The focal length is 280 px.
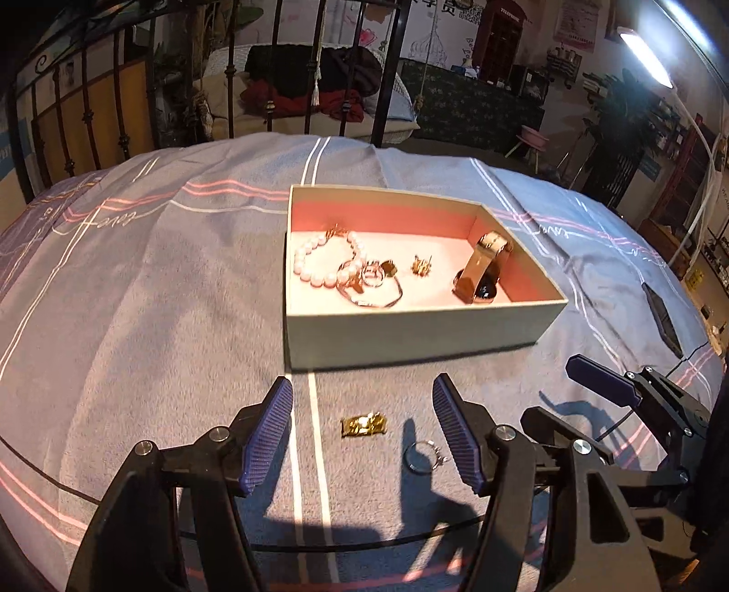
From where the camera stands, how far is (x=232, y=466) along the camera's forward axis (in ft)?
0.21

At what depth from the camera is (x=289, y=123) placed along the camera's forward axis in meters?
1.03

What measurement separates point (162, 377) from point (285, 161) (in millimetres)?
313

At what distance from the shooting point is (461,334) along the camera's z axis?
6.50 inches

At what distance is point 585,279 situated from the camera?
0.942 ft

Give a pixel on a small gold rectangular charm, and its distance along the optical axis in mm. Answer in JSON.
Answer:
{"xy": [363, 425], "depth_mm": 140}

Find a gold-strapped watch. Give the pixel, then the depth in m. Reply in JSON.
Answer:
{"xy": [480, 273], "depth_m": 0.205}

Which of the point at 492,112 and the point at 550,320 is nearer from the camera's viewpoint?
the point at 550,320

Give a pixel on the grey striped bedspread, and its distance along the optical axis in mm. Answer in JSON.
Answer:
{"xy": [136, 296], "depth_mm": 170}

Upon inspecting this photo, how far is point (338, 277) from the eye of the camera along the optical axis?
8.57 inches

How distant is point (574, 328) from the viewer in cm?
22.0

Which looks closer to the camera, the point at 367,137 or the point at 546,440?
the point at 546,440

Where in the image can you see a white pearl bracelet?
(326, 264)

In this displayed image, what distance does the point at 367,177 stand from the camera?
0.35 meters

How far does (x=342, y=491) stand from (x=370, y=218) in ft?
0.75

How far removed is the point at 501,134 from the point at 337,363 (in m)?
3.16

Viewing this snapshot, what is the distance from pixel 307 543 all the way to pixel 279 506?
0.076ft

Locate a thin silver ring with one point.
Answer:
(422,456)

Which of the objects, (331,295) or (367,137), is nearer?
(331,295)

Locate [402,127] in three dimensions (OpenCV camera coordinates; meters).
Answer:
(0.196, -0.927, 1.220)

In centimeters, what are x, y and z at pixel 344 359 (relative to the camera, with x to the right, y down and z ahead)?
(-1.1, 3.0, 15.8)

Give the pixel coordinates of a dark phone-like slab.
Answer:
[663,313]

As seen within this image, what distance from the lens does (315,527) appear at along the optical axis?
100 mm
